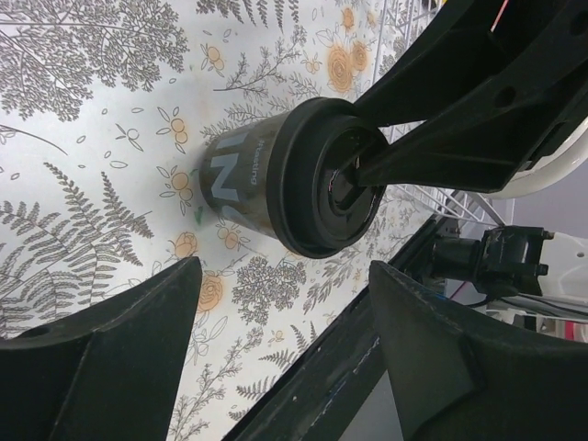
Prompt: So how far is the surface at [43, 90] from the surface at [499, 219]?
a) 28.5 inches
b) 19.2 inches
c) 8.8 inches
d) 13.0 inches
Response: b

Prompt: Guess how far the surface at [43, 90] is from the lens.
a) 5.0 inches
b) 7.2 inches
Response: b

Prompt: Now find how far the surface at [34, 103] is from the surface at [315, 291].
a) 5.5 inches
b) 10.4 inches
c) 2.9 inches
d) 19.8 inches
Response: b

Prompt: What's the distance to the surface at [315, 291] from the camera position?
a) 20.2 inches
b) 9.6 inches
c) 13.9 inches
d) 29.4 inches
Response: c

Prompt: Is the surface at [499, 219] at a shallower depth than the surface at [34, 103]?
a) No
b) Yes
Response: a

